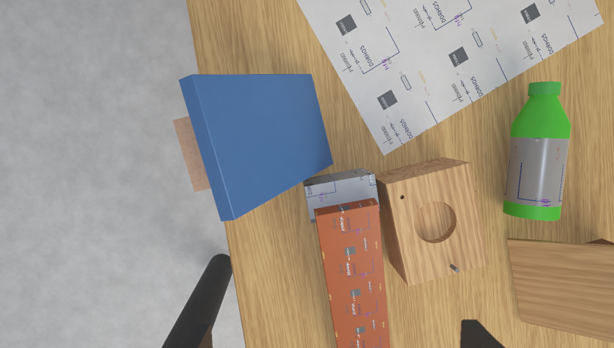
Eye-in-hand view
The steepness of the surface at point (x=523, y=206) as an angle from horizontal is 51 deg.
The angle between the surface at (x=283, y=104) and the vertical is 31 deg.
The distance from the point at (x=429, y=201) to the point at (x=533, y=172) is 5 in.
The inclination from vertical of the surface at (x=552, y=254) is 40 deg.
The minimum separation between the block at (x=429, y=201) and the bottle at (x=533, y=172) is 2 in.
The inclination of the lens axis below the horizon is 82 deg.
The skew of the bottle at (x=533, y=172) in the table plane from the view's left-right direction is 88 deg.
